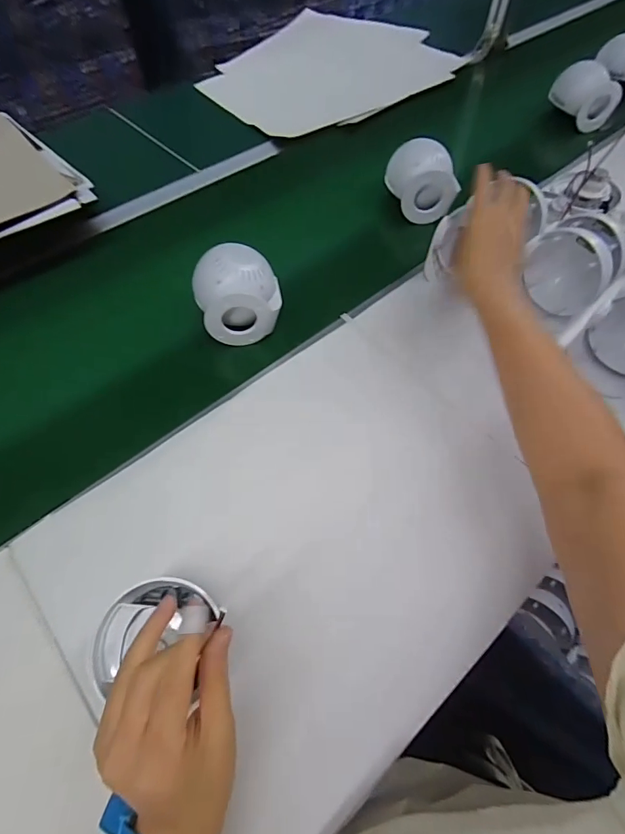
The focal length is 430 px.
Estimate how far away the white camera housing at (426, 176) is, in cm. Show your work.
Edge pixels: (402, 144), (444, 216)
Real span ≈ 13.7 cm
Span in pixels = sqrt((444 - 402)^2 + (216 - 144)^2) = 83 px
Distance = focal length * real span / span in pixels = 430 * 13.7 / 83 = 71.0 cm
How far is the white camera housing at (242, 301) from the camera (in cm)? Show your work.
Edge pixels: (237, 242), (237, 346)
Real span ≈ 13.7 cm
Span in pixels = 346 - 242 = 104 px
Distance = focal length * real span / span in pixels = 430 * 13.7 / 104 = 56.6 cm
